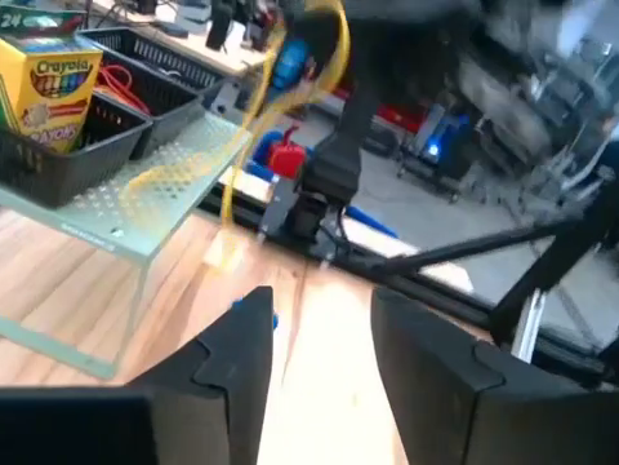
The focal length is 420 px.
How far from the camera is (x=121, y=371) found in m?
0.375

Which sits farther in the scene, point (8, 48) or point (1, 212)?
point (1, 212)

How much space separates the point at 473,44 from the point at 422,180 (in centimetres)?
374.2

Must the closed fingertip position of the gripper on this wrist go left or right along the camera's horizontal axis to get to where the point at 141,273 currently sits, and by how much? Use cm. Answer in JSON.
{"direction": "left", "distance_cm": 13.2}

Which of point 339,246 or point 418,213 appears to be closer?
point 339,246

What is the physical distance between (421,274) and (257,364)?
2.222ft

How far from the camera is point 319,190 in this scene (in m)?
0.621

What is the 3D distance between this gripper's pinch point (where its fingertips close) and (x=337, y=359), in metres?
0.420

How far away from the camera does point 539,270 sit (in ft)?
2.111

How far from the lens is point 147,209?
1.093 ft

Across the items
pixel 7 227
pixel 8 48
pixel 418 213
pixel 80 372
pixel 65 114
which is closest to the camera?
pixel 8 48

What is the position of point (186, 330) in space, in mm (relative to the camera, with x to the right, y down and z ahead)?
(-134, 106, 445)

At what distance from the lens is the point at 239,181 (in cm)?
73.4

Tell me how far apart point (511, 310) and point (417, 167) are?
322.0 cm

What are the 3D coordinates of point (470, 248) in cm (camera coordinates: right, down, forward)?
(23.8, 2.4, 63.6)

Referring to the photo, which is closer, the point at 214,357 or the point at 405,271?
the point at 214,357

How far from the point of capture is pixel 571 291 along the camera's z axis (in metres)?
3.265

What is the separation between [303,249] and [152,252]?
14.19 inches

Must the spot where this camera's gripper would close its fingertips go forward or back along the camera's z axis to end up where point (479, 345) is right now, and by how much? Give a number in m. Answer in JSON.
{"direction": "back", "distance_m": 0.037}

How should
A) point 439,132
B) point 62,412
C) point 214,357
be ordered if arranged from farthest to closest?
point 439,132
point 214,357
point 62,412

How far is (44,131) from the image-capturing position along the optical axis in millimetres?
287

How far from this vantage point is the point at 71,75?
0.939 ft

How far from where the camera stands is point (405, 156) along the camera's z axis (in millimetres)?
3793

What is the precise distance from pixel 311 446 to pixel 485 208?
398.7cm

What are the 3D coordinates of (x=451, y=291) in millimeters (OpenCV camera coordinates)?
(243, 101, 729)

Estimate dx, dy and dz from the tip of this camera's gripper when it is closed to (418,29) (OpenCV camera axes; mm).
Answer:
(49, -119, 97)

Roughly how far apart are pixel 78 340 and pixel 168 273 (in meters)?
0.140
